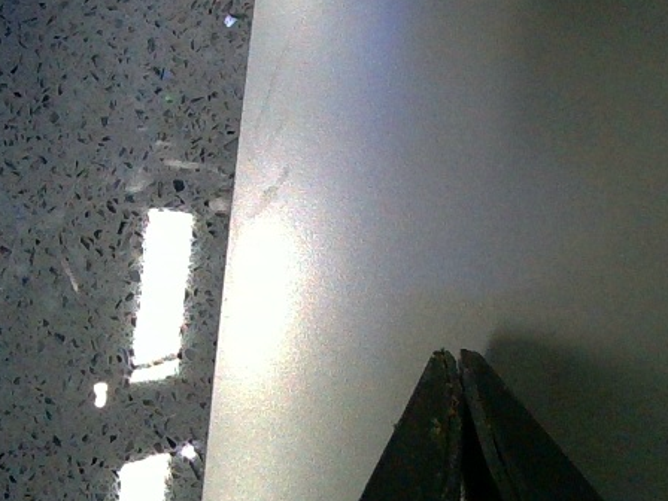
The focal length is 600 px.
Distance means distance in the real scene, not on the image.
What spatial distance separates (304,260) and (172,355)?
43 millimetres

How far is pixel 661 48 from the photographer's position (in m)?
0.112

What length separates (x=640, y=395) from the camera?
0.351ft

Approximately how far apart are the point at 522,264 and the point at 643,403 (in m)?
0.034

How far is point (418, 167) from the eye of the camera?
119mm

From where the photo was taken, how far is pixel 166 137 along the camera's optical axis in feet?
0.482

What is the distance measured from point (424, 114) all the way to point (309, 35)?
0.110ft

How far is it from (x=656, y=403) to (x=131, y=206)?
0.407 ft

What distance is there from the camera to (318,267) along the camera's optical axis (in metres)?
0.127

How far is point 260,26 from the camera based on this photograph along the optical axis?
0.452 feet

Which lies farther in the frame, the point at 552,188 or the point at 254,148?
the point at 254,148

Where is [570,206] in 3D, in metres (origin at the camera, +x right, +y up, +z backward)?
(0.046, 0.009, -0.112)

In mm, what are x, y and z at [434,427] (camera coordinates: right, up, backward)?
(13, -23, -78)

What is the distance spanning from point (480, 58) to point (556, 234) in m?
0.039

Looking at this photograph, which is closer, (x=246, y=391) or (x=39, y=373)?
(x=246, y=391)

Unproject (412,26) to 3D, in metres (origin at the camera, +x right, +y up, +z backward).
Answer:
(0.017, 0.048, -0.123)

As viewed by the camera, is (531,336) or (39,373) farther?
(39,373)

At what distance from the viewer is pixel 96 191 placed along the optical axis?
0.499 ft

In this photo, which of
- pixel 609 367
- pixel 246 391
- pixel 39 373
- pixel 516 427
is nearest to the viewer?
pixel 516 427

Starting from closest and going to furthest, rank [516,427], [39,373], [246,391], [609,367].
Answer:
[516,427] < [609,367] < [246,391] < [39,373]

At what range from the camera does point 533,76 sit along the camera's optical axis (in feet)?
0.381

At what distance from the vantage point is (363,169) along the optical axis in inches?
4.86

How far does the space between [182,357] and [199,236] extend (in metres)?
0.029
